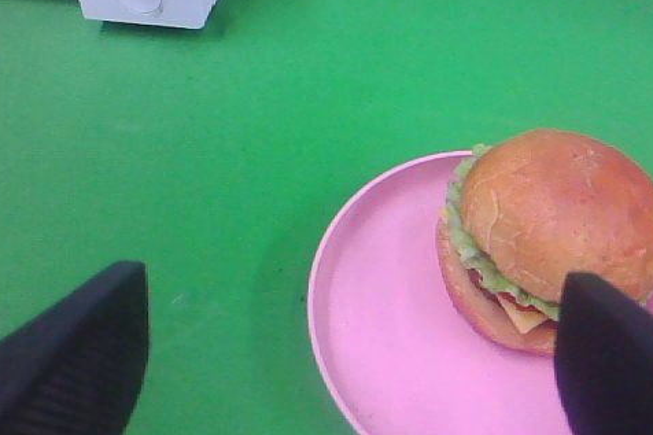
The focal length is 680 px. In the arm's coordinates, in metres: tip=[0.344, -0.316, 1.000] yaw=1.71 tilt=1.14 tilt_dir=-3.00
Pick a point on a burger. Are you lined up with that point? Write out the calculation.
Burger: at (559, 217)
Where the gripper would land if lowered straight down: below the image
Offset right in the image ≈ 0.094 m
Offset up in the image ≈ 0.129 m
Image right, in the arm's axes = (cos(yaw), sin(yaw)) = (cos(1.71), sin(1.71)) = (-0.139, 0.990)
Image up, in the arm's axes = (-sin(yaw), cos(yaw)) = (-0.990, -0.139)
Move = offset right × image right + offset up × image up = 0.094 × (-0.139, 0.990) + 0.129 × (-0.990, -0.139) = (-0.141, 0.075) m
Target = tip + move = (0.344, -0.316) + (-0.141, 0.075) = (0.203, -0.241) m
Distance to move = √((-0.141)² + 0.075²) = 0.160 m
Lined up (within 0.02 m)? 0.160 ≥ 0.02, so no
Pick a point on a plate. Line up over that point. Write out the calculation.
Plate: at (390, 354)
Where the gripper would land if lowered straight down: below the image
Offset right in the image ≈ 0.022 m
Offset up in the image ≈ 0.111 m
Image right, in the arm's axes = (cos(yaw), sin(yaw)) = (cos(1.71), sin(1.71)) = (-0.139, 0.990)
Image up, in the arm's axes = (-sin(yaw), cos(yaw)) = (-0.990, -0.139)
Move = offset right × image right + offset up × image up = 0.022 × (-0.139, 0.990) + 0.111 × (-0.990, -0.139) = (-0.113, 0.006) m
Target = tip + move = (0.344, -0.316) + (-0.113, 0.006) = (0.231, -0.310) m
Distance to move = √((-0.113)² + 0.006²) = 0.113 m
Lined up already (within 0.02 m)? 0.113 ≥ 0.02, so no
